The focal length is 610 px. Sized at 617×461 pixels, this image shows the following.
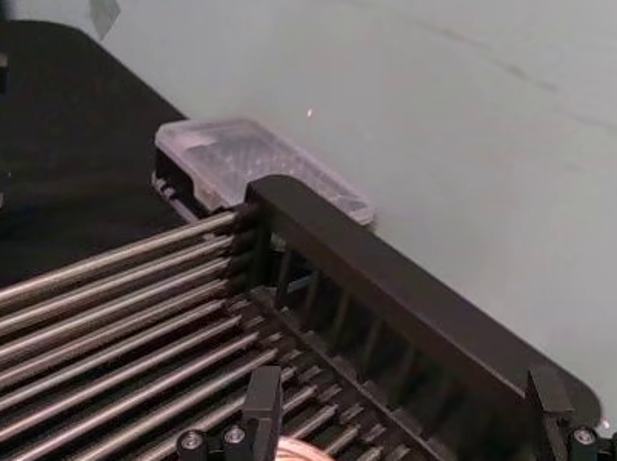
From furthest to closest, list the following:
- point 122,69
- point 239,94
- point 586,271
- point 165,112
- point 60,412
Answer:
1. point 122,69
2. point 165,112
3. point 239,94
4. point 586,271
5. point 60,412

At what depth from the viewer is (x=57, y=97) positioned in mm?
587

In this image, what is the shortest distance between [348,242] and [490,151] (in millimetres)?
110

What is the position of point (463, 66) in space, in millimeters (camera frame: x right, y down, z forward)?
(94, -99, 353)

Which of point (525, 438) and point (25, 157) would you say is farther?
point (25, 157)

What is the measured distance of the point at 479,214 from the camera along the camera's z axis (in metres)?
0.372

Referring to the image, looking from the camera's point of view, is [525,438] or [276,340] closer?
[525,438]

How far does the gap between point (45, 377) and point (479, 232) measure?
252 millimetres

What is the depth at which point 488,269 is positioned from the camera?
14.86 inches

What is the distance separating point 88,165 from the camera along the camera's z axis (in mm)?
500

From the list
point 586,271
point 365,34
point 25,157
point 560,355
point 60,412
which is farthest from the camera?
point 25,157

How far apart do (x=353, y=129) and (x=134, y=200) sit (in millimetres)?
172

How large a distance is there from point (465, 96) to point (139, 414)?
0.824 feet

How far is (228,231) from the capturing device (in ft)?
1.126

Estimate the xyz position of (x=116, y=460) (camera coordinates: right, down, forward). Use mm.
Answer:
(-86, 104, 290)

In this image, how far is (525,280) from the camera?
0.359m

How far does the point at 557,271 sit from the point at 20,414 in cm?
28.5

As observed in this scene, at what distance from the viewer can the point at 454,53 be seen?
1.166ft

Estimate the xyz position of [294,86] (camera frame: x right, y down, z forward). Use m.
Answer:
(-0.010, -0.114, 0.479)

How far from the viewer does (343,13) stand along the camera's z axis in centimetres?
41.8

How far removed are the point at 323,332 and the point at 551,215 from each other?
0.481 feet

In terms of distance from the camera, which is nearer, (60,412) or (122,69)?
(60,412)

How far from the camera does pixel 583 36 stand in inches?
11.49
